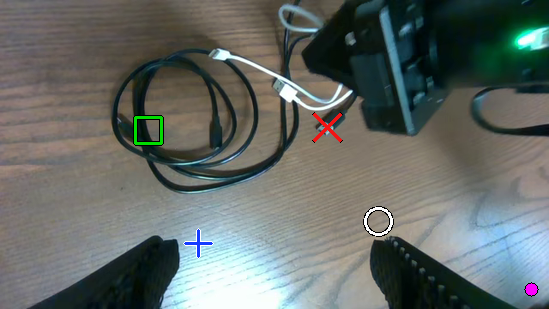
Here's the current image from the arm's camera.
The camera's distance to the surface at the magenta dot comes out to 40.8 cm.
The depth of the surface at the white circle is 33.0 cm.
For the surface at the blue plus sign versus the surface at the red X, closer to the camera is the surface at the blue plus sign.
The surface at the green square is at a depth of 25.5 cm.
